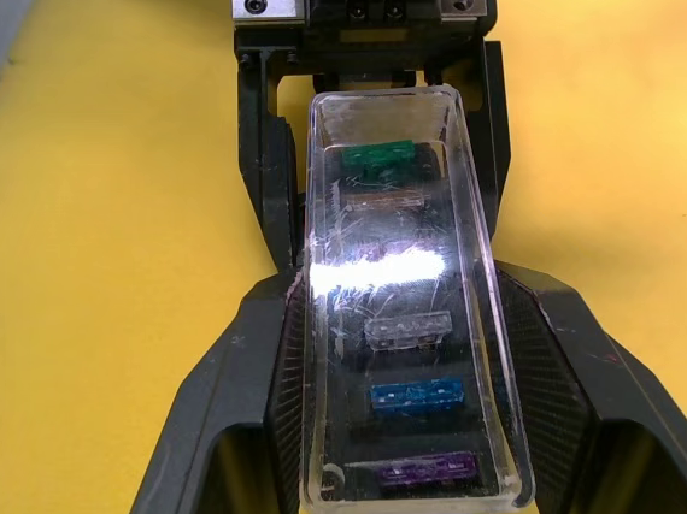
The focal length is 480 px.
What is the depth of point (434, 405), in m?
0.08
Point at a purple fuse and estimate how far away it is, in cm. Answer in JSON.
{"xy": [411, 472], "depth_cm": 7.9}
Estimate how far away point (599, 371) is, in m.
0.06
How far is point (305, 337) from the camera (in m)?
0.09
